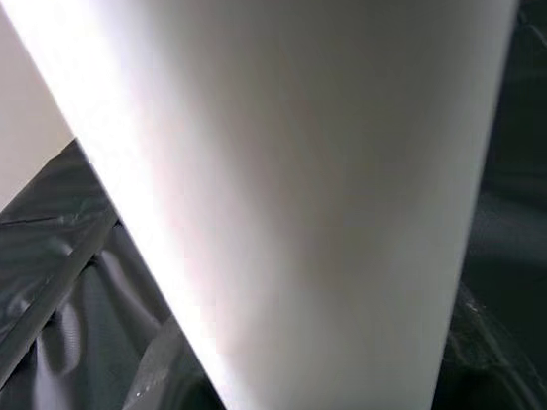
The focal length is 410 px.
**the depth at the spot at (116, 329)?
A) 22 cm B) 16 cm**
A

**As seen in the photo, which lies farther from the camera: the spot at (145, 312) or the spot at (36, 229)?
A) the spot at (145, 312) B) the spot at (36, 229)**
B

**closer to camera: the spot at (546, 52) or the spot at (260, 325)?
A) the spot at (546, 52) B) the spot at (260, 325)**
B

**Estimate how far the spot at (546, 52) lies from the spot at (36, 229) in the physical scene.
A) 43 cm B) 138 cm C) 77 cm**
A

